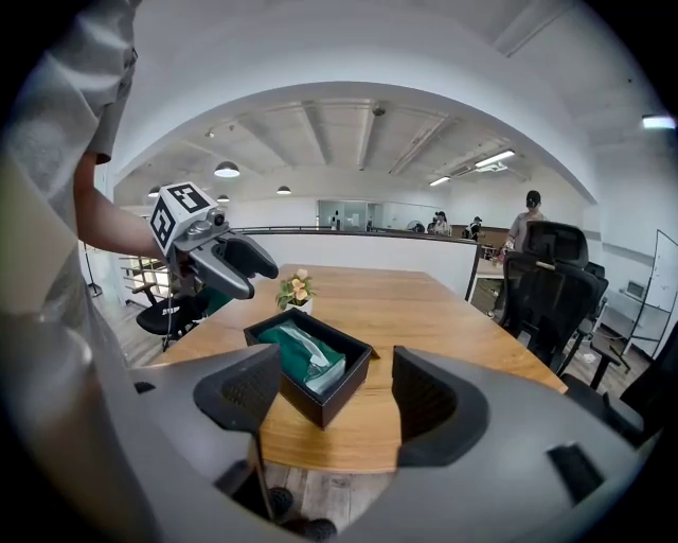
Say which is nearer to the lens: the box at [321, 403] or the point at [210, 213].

The box at [321, 403].

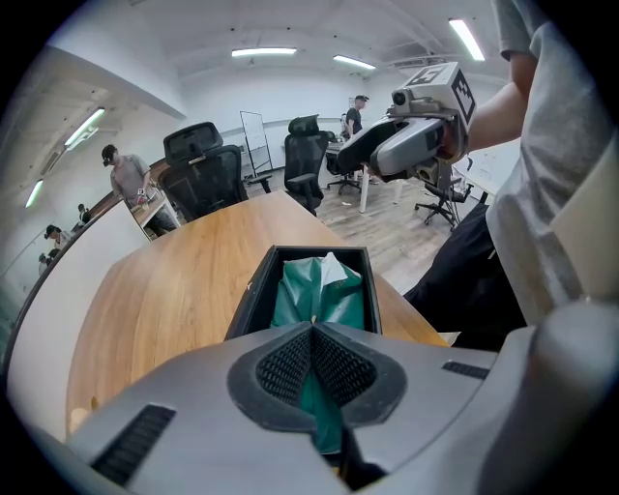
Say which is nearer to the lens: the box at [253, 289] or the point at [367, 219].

The box at [253, 289].

